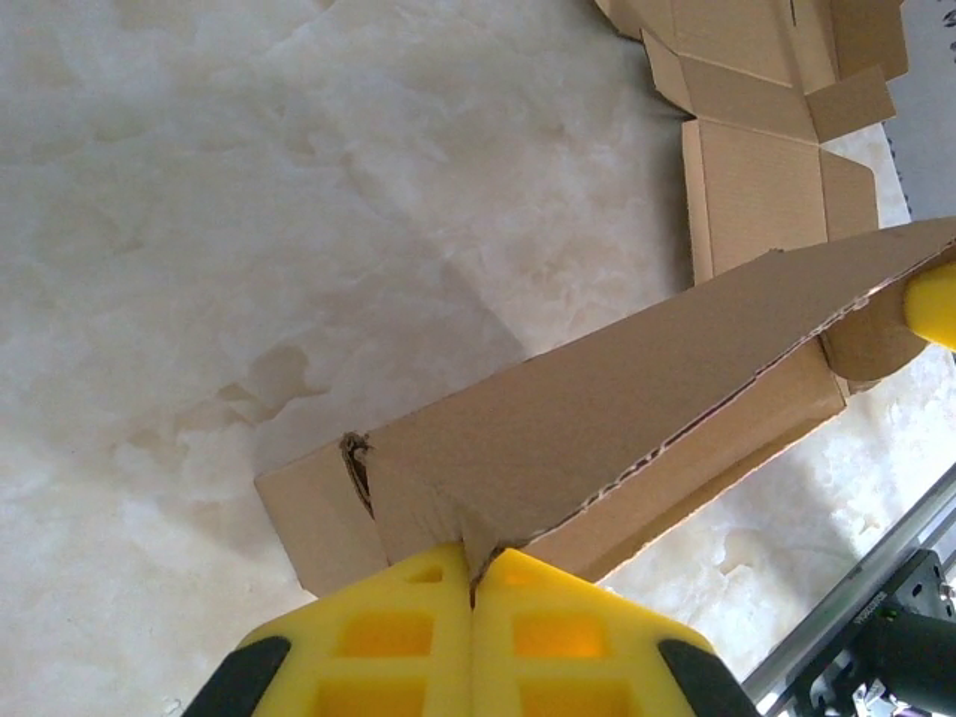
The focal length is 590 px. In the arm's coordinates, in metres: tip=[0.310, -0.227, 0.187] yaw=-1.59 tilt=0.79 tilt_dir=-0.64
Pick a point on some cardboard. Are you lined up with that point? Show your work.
Cardboard: pixel (575, 454)
Spot straight below the gripper: (376, 544)
Error right in the image ~ 0.012 m
Error up in the image ~ 0.019 m
Image right, in the arm's axes = (cos(yaw), sin(yaw)) = (cos(-1.59), sin(-1.59)) = (-0.019, -1.000)
Image up, in the arm's axes = (-sin(yaw), cos(yaw)) = (1.000, -0.019)
Move = error right * image right + error up * image up = 0.012 * (-0.019, -1.000) + 0.019 * (1.000, -0.019) = (0.019, -0.012) m
Target = tip + move = (0.310, -0.227) + (0.019, -0.012) = (0.329, -0.239) m
Length of the move = sqrt(0.019**2 + (-0.012)**2) = 0.022 m
Lined up (within 0.02 m)? 0.022 >= 0.02, so no
